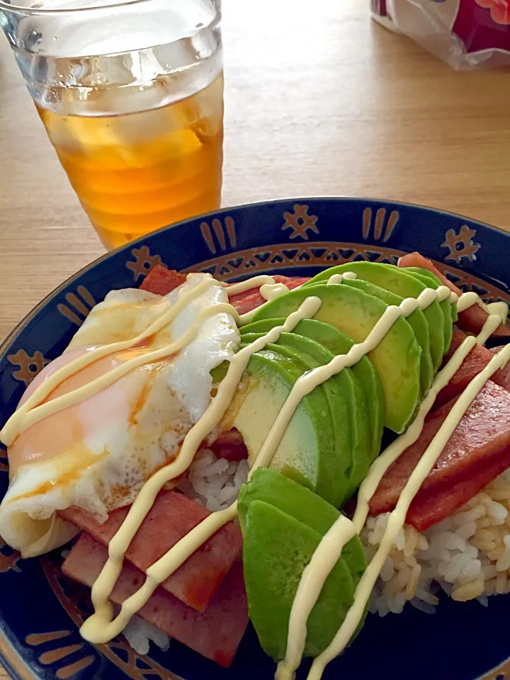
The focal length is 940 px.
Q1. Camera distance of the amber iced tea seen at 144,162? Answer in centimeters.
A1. ~39.2 cm

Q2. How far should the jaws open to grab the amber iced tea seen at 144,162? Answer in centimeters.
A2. ~6.7 cm

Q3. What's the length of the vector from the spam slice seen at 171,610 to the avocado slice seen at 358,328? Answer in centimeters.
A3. ~11.8 cm

